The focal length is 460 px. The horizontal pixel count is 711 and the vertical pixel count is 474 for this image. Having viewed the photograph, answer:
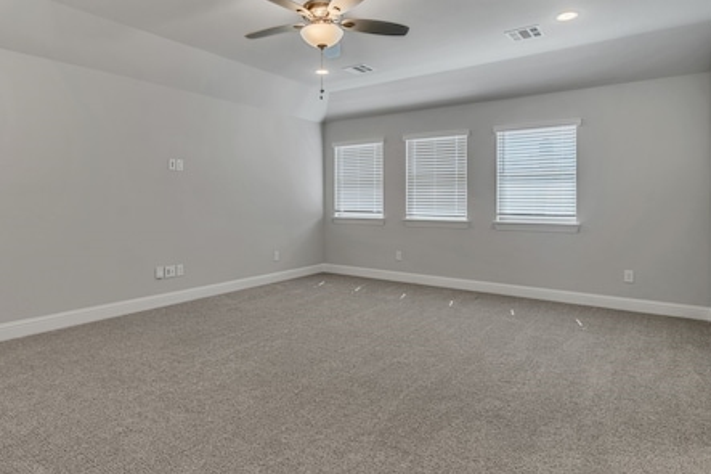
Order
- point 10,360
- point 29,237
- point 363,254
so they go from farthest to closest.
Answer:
point 363,254 → point 29,237 → point 10,360

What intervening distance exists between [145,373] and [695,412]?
3459mm

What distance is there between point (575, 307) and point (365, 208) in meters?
3.27

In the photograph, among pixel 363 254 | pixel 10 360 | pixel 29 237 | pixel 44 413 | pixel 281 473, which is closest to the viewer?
pixel 281 473

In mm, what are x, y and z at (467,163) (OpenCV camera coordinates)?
(1491, -987, 6073)

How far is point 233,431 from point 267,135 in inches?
185

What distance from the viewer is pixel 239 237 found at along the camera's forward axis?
6.08 meters

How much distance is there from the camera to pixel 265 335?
162 inches

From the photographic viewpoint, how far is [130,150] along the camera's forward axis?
482 centimetres

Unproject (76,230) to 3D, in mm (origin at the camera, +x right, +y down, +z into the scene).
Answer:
(-2745, -66, 4418)

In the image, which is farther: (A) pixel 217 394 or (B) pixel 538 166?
(B) pixel 538 166

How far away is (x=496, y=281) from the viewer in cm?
590

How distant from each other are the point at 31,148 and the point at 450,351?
411 cm

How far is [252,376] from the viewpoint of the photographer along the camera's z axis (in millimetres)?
3162

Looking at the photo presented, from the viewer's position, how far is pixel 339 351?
12.1 ft

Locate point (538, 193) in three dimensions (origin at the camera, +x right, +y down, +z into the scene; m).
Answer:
(2.22, -0.53, 5.58)

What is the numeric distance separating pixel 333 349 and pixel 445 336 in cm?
104

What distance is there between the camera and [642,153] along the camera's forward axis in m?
4.89

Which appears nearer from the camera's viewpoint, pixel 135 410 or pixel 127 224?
pixel 135 410

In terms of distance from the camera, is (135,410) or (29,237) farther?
(29,237)

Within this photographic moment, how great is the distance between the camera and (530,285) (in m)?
5.66

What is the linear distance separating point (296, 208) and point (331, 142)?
127cm

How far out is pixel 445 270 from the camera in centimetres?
632
